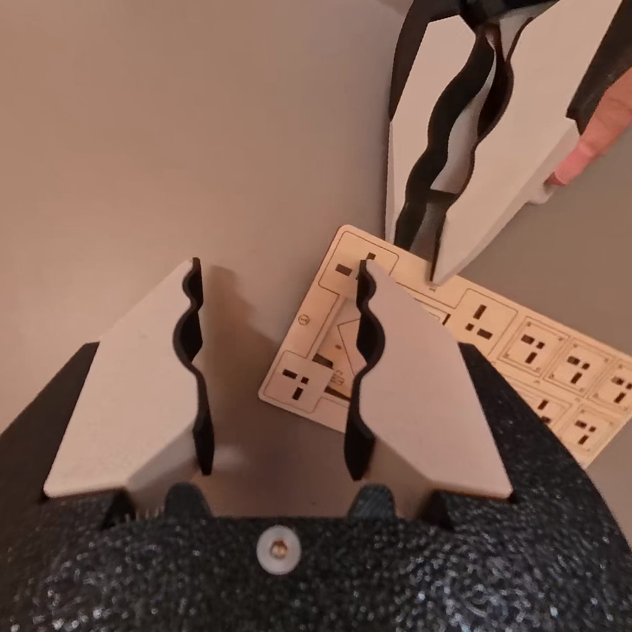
The camera is separated from pixel (596, 344) by 172 mm.
Checking pixel (563, 418) against pixel (440, 280), the farther from the camera turns out to be pixel (563, 418).
The camera sees pixel (494, 41) at a depth of 154 mm.
The range from the camera to pixel (496, 328) is 167 mm.
